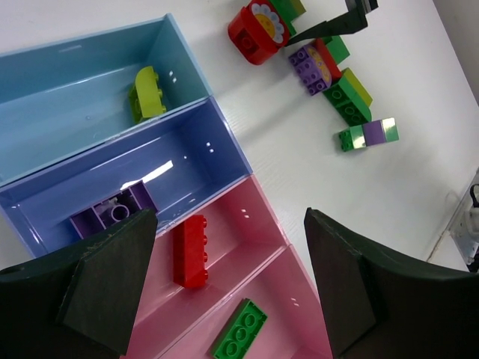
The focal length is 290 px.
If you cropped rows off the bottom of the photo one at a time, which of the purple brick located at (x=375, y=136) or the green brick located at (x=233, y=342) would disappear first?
the green brick
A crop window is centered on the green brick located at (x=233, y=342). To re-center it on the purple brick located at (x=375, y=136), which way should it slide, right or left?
right
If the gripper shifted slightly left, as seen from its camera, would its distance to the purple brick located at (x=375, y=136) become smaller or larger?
larger
